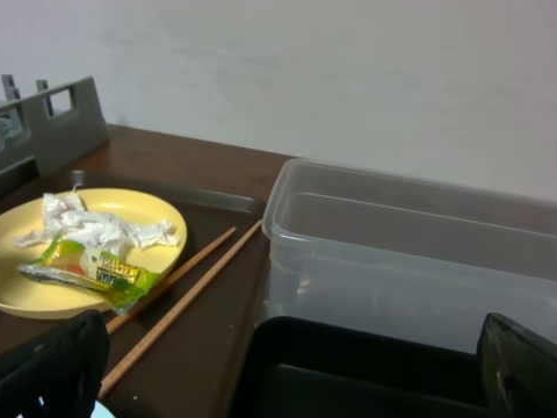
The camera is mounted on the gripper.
> To centre the dark serving tray located at 179,382 in the photo, should the camera be panned right or left?
left
> If this photo were printed mirror-reversed across a two-page spread, which page would the yellow plate located at 24,297 be on, left or right?
right
> Is there more horizontal room between the yellow plate located at 24,297 and the right edge of the photo than between it and the left edge?
yes
> Going by the picture, should the dark serving tray located at 179,382 be shifted right or left to make it more off-centre?
left
